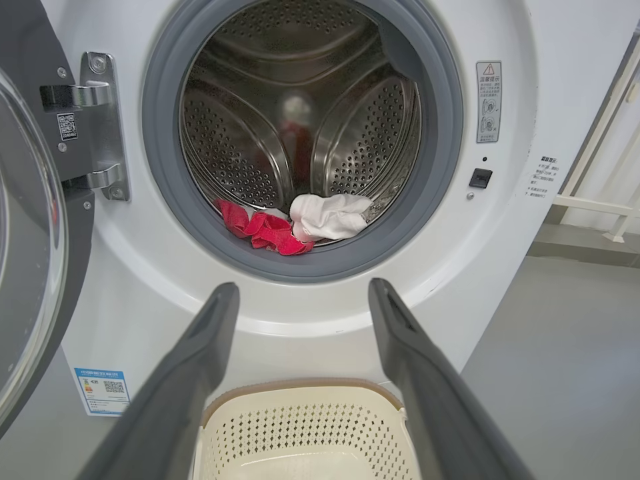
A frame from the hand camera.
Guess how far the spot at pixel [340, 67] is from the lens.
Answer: 543 millimetres.
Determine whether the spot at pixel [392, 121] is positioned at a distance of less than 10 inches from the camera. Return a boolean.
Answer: False
